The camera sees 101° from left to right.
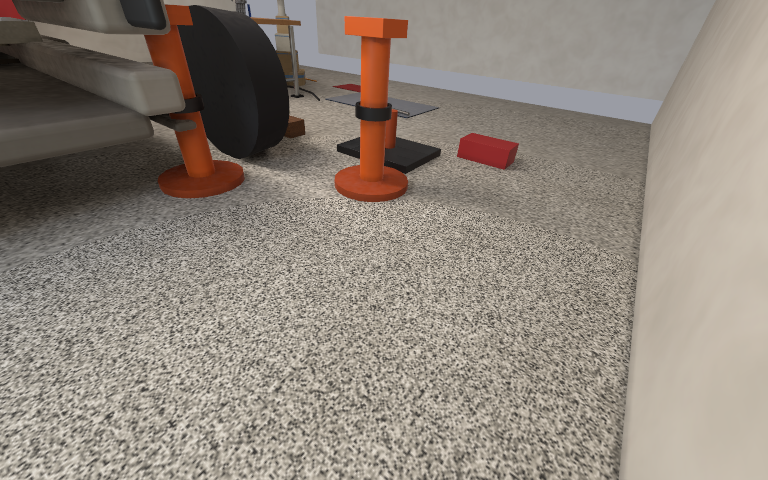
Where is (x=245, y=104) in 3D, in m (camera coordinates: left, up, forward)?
(0.905, 0.885, 2.064)

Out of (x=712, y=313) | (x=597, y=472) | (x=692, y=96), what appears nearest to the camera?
(x=712, y=313)

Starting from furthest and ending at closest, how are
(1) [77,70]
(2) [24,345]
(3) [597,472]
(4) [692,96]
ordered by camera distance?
1. (4) [692,96]
2. (1) [77,70]
3. (2) [24,345]
4. (3) [597,472]

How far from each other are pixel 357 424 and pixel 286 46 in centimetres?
540.9

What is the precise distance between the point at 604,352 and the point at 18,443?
1.746m

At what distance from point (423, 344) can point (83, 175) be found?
243.3 centimetres

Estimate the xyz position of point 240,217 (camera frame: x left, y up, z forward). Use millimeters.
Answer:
(790, 124, 1739)

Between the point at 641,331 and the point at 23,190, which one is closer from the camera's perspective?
the point at 641,331

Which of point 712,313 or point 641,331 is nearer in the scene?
point 712,313

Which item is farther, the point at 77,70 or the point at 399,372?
the point at 77,70

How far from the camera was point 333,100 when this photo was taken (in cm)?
427.2

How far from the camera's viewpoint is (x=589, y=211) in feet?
6.618

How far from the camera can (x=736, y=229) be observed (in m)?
0.794

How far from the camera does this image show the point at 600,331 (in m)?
1.205

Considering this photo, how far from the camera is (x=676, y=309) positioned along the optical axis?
36.33 inches

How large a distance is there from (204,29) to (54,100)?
901 mm

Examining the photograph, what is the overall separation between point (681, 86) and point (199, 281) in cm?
422.5

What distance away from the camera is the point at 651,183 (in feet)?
7.271

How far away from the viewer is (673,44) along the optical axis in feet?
17.743

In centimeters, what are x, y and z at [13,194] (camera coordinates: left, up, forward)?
(212.7, 26.1, 181.4)

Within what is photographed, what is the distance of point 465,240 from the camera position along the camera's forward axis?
1.669 metres

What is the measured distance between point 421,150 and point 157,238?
193.7cm

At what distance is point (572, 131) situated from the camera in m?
3.642
